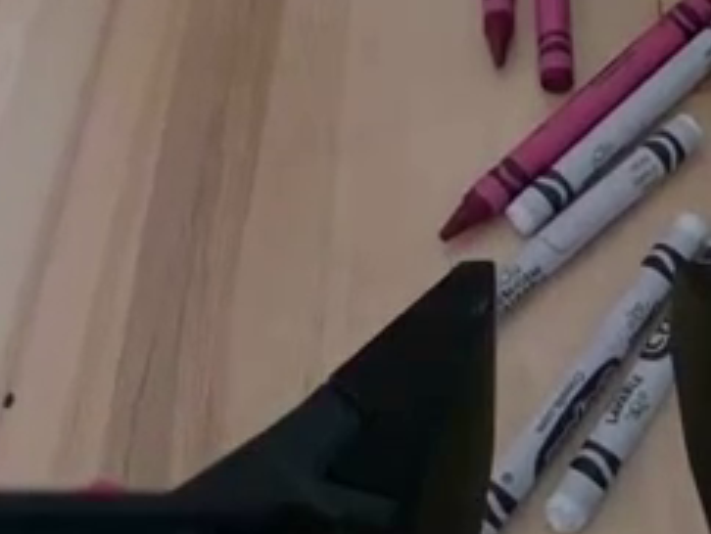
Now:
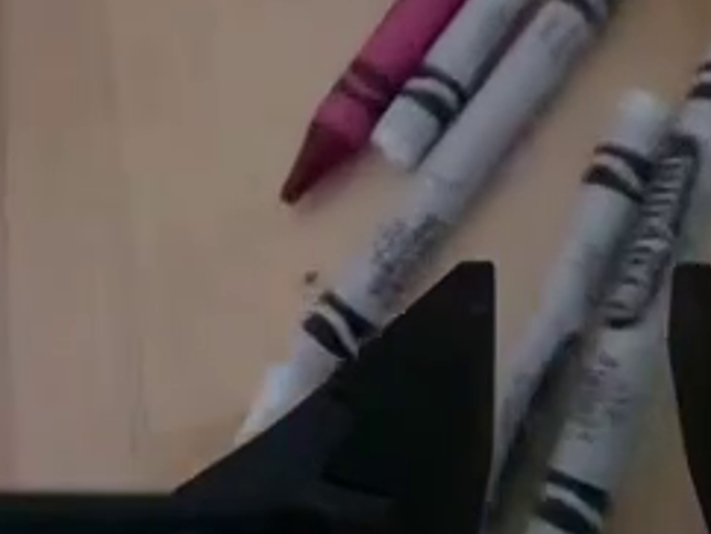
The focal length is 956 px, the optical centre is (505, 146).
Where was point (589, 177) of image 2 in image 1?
[646, 262]
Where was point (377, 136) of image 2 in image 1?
[511, 209]
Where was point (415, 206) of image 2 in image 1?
[528, 259]
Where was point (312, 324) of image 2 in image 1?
hidden
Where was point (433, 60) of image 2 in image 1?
[557, 168]
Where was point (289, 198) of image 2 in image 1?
[444, 237]
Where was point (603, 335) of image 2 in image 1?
[637, 362]
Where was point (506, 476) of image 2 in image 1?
[556, 439]
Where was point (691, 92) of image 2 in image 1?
out of view
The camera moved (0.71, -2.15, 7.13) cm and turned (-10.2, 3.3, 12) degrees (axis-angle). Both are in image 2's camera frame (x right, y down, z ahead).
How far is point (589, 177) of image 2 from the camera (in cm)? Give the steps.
Same point in image 1: (646, 262)
Lens distortion: small
With the camera's turn undone = (646, 262) rotated by (10.2, -3.3, -12) degrees = (593, 66)
Shift in y = 66 - 177 = -111 px
Pixels from centre = 66 - 146 = -80 px
Depth = (focal length × move down - pixels from centre × move ahead) / shift = (956 × (-2.15) - (-80) × 7.13) / (-111) = (-2055.4 - (-570.4)) / (-111) = -1485 / (-111) = 13.4 cm
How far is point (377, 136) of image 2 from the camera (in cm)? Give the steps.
Same point in image 1: (511, 209)
Lens distortion: small
With the camera's turn undone = (511, 209) rotated by (10.2, -3.3, -12) degrees = (451, 43)
Shift in y = 43 - 136 = -93 px
Pixels from centre = 43 - 146 = -103 px
Depth = (focal length × move down - pixels from centre × move ahead) / shift = (956 × (-2.15) - (-103) × 7.13) / (-93) = (-2055.4 - (-734.39)) / (-93) = -1321.01 / (-93) = 14.2 cm
